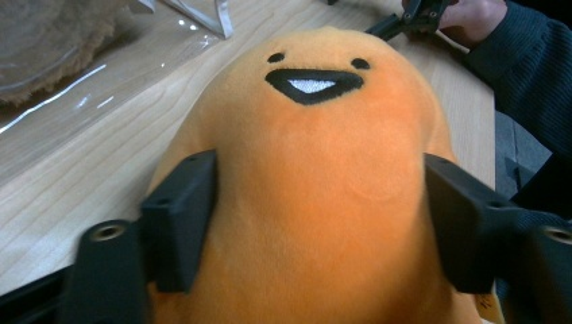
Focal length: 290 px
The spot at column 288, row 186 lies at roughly 80 mm from the camera.
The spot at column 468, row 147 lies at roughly 270 mm from the camera.
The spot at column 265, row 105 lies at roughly 93 mm from the camera.
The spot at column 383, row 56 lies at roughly 110 mm from the camera.
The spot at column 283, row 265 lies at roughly 74 mm from the camera.
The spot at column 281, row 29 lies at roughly 283 mm from the camera.
